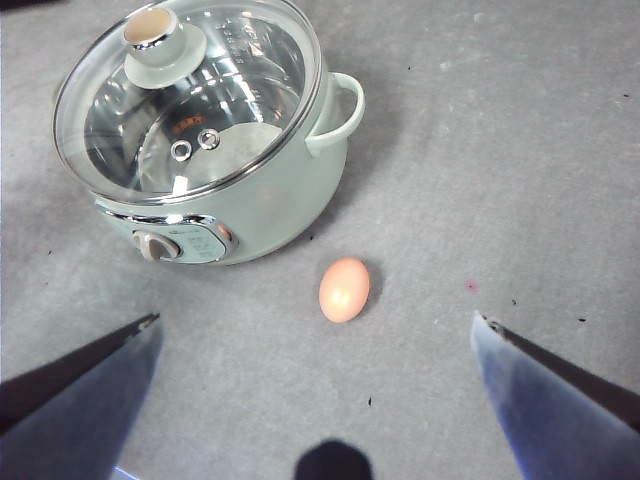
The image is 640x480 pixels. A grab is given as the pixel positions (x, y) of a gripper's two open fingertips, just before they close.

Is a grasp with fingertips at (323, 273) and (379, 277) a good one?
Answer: Yes

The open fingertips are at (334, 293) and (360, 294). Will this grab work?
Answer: No

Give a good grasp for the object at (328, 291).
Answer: [[314, 291], [381, 296]]

